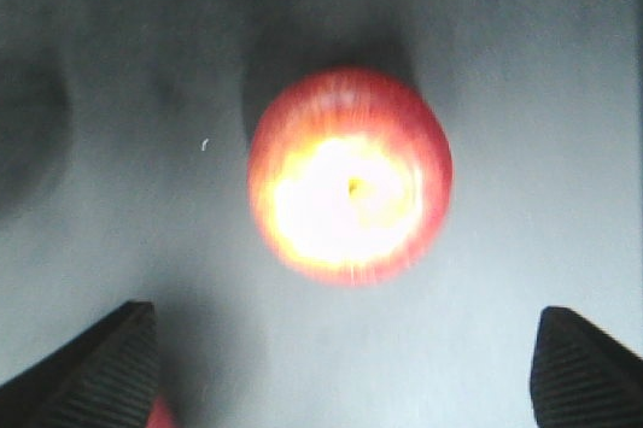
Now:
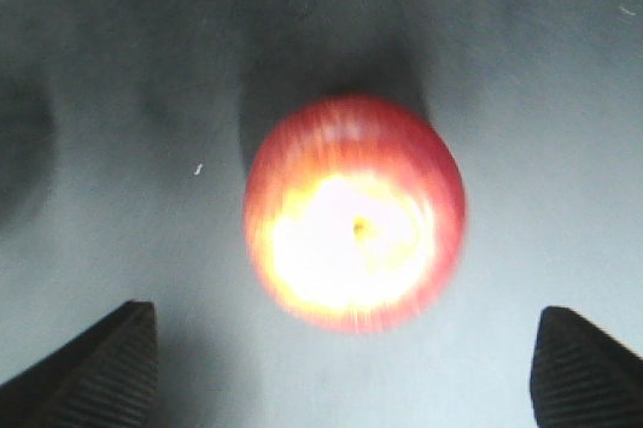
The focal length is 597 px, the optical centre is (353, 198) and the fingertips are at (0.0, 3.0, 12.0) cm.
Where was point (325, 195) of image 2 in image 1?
[322, 156]
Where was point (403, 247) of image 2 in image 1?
[394, 204]
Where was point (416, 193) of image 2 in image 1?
[406, 154]
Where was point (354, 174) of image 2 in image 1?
[348, 137]
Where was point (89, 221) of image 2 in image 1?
[103, 193]
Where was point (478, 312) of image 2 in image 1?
[467, 275]
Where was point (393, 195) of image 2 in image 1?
[385, 156]
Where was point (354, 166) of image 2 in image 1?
[348, 130]
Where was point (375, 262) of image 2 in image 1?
[369, 218]
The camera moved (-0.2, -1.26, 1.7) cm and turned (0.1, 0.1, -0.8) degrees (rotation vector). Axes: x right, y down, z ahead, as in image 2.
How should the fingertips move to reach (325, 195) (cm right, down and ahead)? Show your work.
Match in image 1: (322, 156)
Lens distortion: small
Without the rotation = (322, 156) rotated by (-0.1, -0.1, 0.8) degrees = (322, 157)
Shift in y = 157 − 195 = -38 px
Pixels from centre = 157 − 198 = -41 px
Depth = (focal length × move down − pixels from centre × move ahead) ÷ shift = (597 × (-1.26) − (-41) × 1.7) ÷ (-38) = (-752.22 − (-69.7)) ÷ (-38) = -682.52 ÷ (-38) = 18.0 cm
Right of the camera = (x − centre x) × depth ÷ focal length = (325 − 353) × 18.0 ÷ 597 = -0.8 cm
Down from the camera = (y − centre y) × depth ÷ focal length = (195 − 198) × 18.0 ÷ 597 = -0.1 cm
Offset = (right, down, depth) − fingertips = (-0.8, -0.1, 18.0) − (0.0, 3.0, 12.0) = (-0.8, -3.1, 6.0) cm
Between the fingers? no
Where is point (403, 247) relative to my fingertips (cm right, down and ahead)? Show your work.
Match in image 1: (394, 204)
Lens distortion: small
Without the rotation = (394, 204) rotated by (-0.1, -0.1, 0.8) degrees = (393, 206)
Shift in y = 206 − 247 = -41 px
Pixels from centre = 206 − 198 = 8 px
Depth = (focal length × move down − pixels from centre × move ahead) ÷ shift = (597 × (-1.26) − 8 × 1.7) ÷ (-41) = (-752.22 − 13.6) ÷ (-41) = -765.82 ÷ (-41) = 18.7 cm
Right of the camera = (x − centre x) × depth ÷ focal length = (403 − 353) × 18.7 ÷ 597 = 1.6 cm
Down from the camera = (y − centre y) × depth ÷ focal length = (247 − 198) × 18.7 ÷ 597 = 1.5 cm
Offset = (right, down, depth) − fingertips = (1.6, 1.5, 18.7) − (0.0, 3.0, 12.0) = (1.6, -1.5, 6.7) cm
Between the fingers? no
